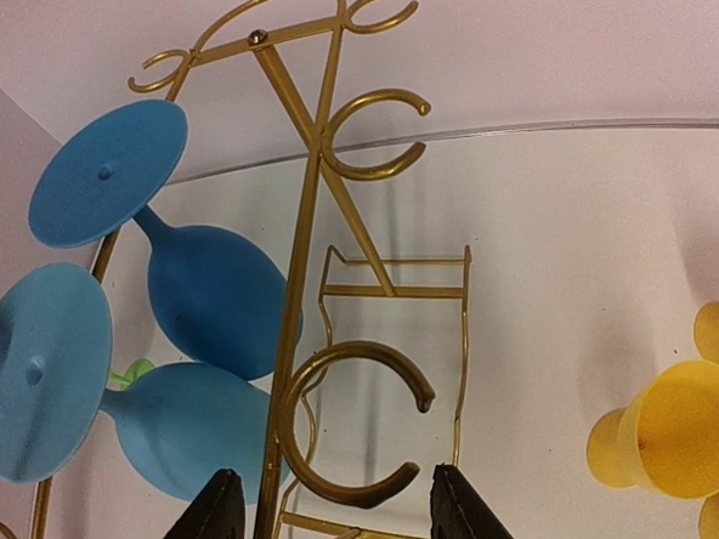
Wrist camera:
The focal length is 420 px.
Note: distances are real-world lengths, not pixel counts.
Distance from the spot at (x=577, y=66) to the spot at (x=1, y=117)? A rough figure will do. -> They're about 34 inches apart.
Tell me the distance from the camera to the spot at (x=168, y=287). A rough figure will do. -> About 8 inches.
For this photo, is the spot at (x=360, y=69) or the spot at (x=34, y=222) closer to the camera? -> The spot at (x=34, y=222) is closest.
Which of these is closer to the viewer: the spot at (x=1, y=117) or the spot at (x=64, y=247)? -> The spot at (x=64, y=247) is the nearer one.
